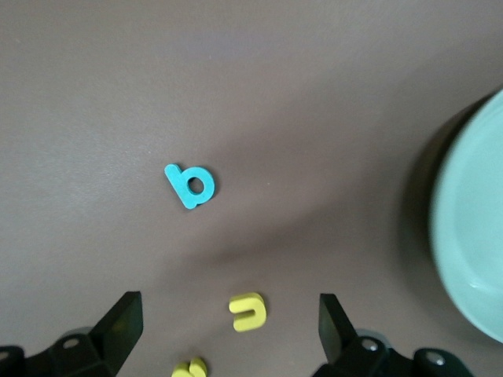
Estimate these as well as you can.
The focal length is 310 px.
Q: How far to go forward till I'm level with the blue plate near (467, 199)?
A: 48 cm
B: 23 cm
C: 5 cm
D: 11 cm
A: C
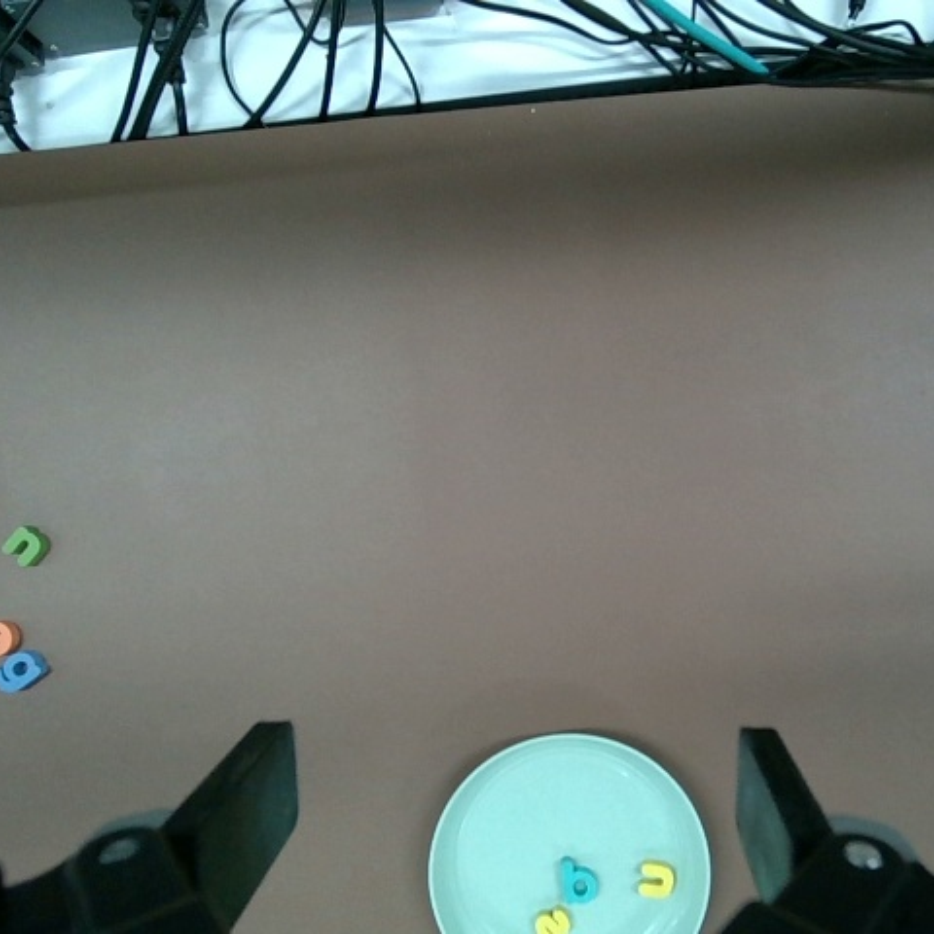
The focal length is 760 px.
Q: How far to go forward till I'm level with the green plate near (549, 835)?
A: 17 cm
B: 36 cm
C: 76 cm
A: B
